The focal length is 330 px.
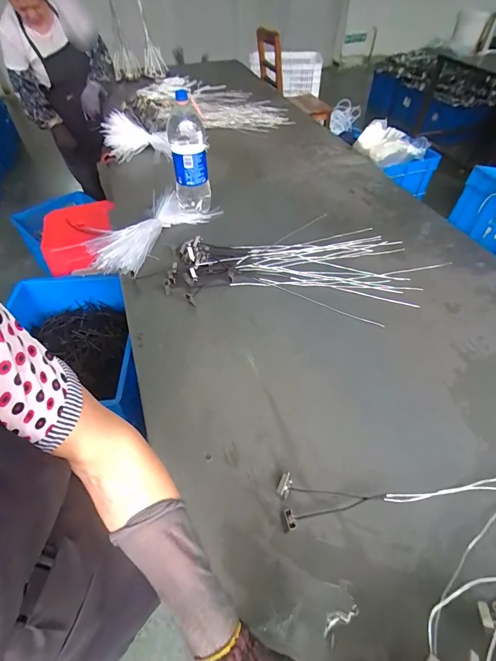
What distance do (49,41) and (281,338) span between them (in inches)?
72.75

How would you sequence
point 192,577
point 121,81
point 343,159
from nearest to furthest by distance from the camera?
point 192,577 < point 343,159 < point 121,81

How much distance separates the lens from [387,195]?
114.7 centimetres

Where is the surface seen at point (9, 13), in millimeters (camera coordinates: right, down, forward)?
(-1046, -1392, 1468)

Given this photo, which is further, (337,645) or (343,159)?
(343,159)

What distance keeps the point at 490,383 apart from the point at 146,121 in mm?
1577

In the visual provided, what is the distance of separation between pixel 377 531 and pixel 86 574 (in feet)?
1.302

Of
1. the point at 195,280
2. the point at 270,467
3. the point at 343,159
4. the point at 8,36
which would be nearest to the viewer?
the point at 270,467

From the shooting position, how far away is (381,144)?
1.437 meters

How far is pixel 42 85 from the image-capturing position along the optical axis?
5.384 ft

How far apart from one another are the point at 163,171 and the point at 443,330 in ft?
3.813

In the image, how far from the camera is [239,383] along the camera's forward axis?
683 mm

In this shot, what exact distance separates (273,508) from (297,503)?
39 mm

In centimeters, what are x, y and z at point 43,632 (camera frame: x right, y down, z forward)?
(-18.0, 26.7, 29.5)

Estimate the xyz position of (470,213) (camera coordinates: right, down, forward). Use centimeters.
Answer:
(72.4, -38.0, 108.8)

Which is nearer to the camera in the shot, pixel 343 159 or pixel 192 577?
pixel 192 577

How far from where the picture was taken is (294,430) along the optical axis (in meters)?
0.606

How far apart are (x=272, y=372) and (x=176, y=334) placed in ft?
0.765

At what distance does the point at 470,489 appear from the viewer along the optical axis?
523mm

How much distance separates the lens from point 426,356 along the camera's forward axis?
719 mm

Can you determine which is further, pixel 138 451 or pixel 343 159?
pixel 343 159

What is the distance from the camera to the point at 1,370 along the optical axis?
24.5cm

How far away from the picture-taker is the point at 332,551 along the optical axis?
1.616 ft
